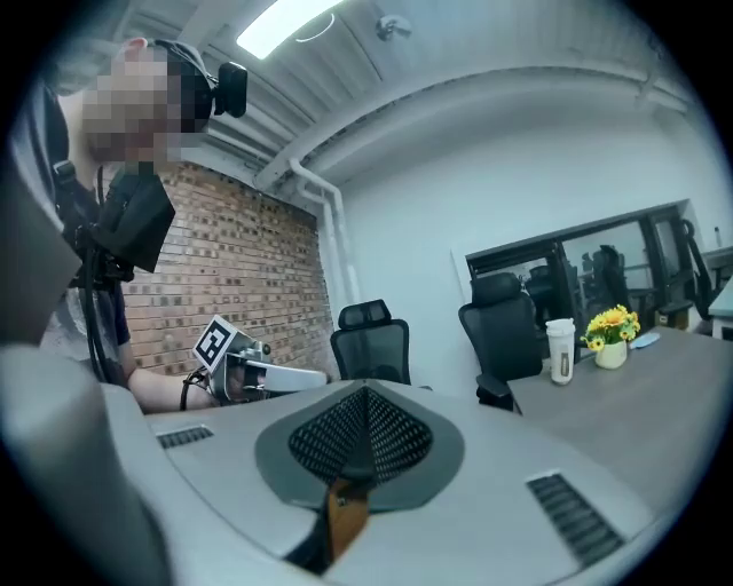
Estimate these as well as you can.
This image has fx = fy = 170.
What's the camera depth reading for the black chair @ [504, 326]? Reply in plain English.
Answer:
The black chair @ [504, 326] sits about 2.8ft away.
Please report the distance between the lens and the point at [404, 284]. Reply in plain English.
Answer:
It's 4.8ft away.
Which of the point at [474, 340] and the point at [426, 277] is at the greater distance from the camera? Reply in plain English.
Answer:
The point at [426, 277] is the farther one.
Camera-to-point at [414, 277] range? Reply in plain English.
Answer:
Around 4.7ft.
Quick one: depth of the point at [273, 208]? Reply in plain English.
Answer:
4.6ft or so.
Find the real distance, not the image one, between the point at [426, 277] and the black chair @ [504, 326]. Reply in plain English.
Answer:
Somewhere around 2.3ft.
